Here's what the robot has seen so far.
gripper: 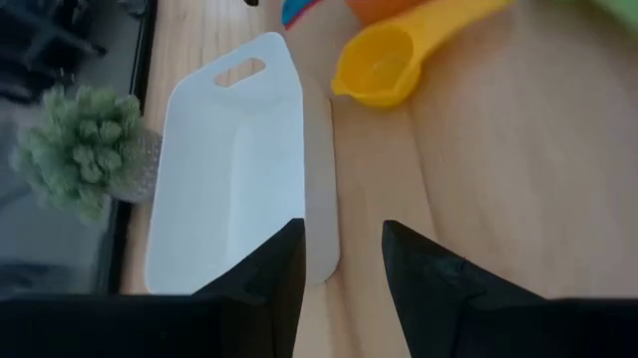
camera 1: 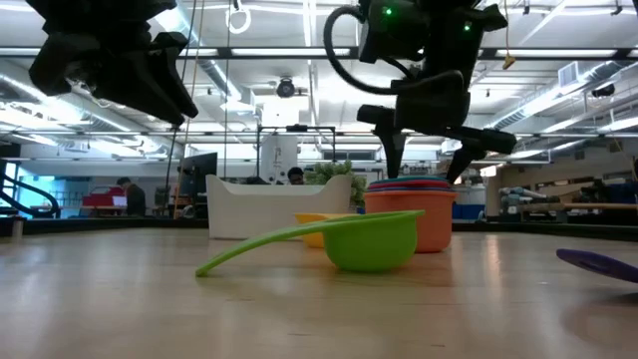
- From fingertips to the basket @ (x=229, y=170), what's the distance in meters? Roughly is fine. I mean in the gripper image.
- About 0.25m
